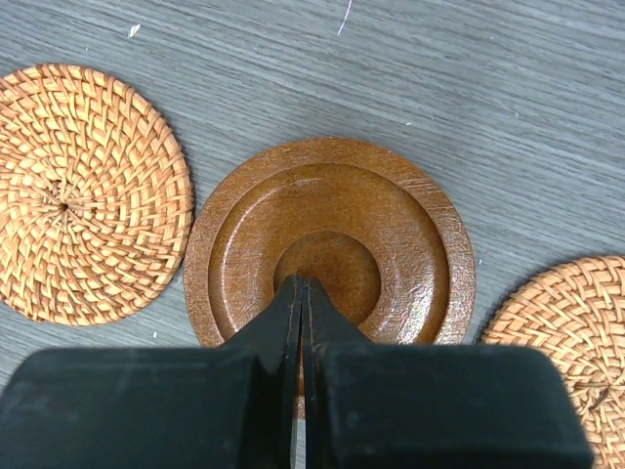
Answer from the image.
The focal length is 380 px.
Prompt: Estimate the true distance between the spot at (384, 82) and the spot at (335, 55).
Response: 2.1 cm

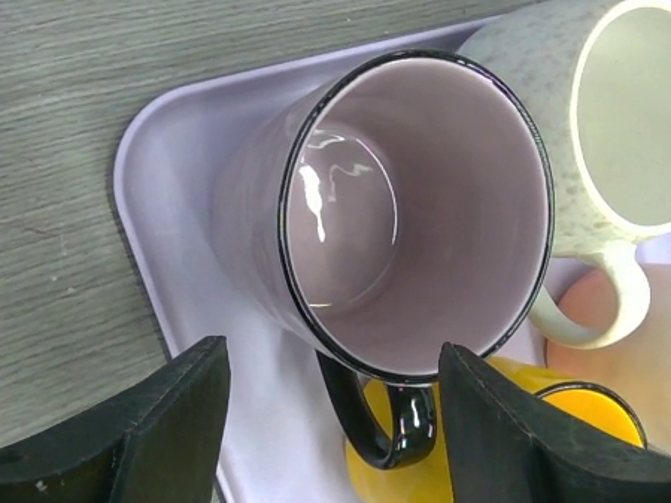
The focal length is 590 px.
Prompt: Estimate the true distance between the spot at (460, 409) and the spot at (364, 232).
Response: 12.7 cm

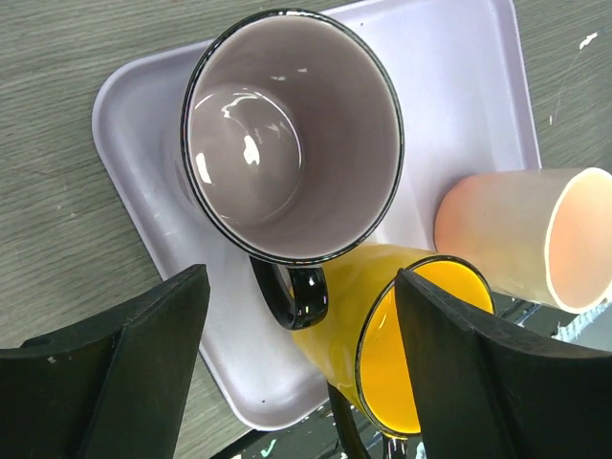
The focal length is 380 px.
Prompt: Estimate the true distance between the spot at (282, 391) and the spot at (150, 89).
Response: 19.1 cm

